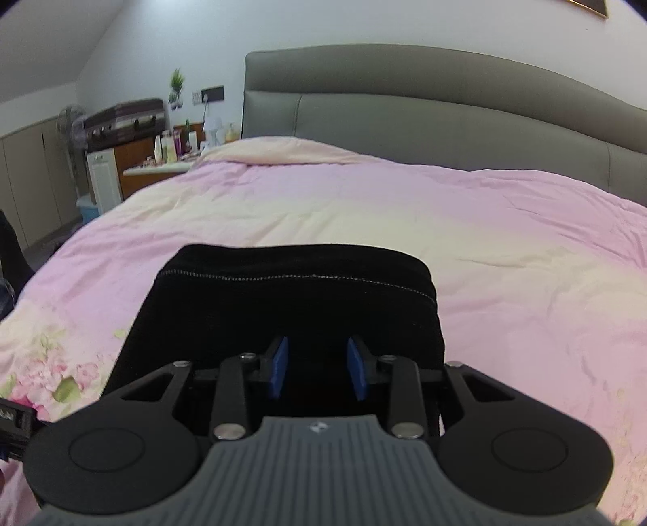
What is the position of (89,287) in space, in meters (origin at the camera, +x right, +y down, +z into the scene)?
(-0.365, 0.023, 0.368)

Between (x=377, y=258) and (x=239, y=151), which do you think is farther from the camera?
(x=239, y=151)

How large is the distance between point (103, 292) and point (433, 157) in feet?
3.48

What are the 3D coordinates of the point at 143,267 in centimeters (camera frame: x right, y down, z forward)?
(-28.0, -0.7, 41.2)

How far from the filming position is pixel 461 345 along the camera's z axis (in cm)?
29.7

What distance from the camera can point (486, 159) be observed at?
3.007 feet

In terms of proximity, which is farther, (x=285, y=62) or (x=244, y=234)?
(x=285, y=62)

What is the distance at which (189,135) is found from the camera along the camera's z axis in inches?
62.13

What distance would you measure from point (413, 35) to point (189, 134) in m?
1.37

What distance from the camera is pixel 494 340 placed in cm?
29.8

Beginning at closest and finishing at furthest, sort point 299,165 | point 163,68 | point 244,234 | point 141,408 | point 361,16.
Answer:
point 141,408 → point 244,234 → point 299,165 → point 361,16 → point 163,68

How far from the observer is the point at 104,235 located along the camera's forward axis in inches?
19.63

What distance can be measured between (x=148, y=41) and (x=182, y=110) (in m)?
0.72

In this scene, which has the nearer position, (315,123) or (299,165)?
(299,165)

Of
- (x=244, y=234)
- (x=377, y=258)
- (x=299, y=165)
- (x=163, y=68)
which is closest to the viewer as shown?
(x=377, y=258)

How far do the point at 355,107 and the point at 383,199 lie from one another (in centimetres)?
67.6

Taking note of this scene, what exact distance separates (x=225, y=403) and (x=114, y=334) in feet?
1.03

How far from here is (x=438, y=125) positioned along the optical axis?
0.97m

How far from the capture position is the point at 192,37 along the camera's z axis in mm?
1330

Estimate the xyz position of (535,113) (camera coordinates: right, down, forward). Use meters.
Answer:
(0.800, -0.597, 0.813)

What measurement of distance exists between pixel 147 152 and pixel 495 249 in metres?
1.95

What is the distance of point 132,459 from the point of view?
42 mm

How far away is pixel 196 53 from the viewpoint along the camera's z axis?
138.7 cm
